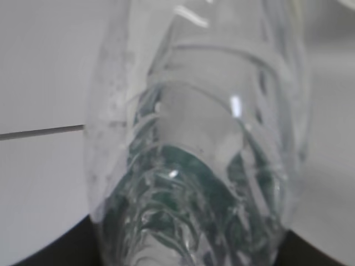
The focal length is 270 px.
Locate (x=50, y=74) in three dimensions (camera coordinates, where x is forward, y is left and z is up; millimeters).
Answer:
(353, 163, 63)

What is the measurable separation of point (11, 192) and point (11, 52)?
0.171m

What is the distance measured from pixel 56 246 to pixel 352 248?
21.4 centimetres

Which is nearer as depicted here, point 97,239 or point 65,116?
point 97,239

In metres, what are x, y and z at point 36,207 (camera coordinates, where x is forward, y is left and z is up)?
(0.370, 0.189, -0.113)

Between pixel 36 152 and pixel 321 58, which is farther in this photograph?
pixel 36 152

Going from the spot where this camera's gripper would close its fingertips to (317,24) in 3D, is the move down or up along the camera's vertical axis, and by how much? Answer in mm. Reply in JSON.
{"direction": "up", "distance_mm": 104}

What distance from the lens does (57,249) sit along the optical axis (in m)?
0.071

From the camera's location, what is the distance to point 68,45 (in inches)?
14.29

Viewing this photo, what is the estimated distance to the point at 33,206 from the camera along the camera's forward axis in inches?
14.41

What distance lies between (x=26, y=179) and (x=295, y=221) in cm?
31.9

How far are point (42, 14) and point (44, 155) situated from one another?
0.178m

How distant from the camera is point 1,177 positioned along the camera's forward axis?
335mm

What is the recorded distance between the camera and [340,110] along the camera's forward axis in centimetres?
19.6

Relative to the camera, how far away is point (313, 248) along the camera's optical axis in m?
0.075

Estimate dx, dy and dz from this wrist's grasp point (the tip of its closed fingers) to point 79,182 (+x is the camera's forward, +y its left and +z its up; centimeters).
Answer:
(28.2, 14.7, -5.5)

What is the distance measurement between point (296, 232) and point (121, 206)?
0.630ft

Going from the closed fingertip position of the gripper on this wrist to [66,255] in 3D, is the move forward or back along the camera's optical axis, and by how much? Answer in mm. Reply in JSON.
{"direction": "back", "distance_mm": 52}

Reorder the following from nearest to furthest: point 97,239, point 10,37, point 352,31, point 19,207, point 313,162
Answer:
1. point 97,239
2. point 352,31
3. point 313,162
4. point 10,37
5. point 19,207

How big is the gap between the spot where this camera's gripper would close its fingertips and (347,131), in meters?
0.142

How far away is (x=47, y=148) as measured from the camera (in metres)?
0.364

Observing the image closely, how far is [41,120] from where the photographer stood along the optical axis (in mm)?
354

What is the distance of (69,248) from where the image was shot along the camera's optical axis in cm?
7.1

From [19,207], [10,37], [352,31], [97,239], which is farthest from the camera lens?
[19,207]

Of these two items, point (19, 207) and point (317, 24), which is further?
point (19, 207)

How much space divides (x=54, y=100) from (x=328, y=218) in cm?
33.2

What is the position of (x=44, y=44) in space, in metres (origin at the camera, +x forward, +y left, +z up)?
(0.344, 0.166, 0.099)
